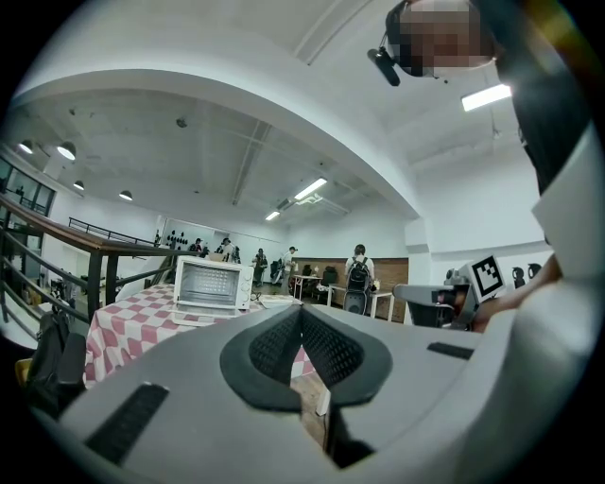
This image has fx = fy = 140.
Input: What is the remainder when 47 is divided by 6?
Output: The remainder is 5.
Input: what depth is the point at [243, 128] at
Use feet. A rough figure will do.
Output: 8
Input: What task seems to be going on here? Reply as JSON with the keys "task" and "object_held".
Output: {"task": "moving a gripper near a toaster oven on a table", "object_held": null}
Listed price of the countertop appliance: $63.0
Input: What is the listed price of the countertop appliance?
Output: The listed price is $63.0.
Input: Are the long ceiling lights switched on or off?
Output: Switched on.
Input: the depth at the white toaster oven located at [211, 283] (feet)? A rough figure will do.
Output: 3
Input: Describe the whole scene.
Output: A gripper is in the foreground of a large, white-walled room, with a toaster oven on a table covered by a red and white checked cloth. Several people stand in the background, one of them wearing a backpack. A railing runs along the left side, and lights hang from the ceiling.
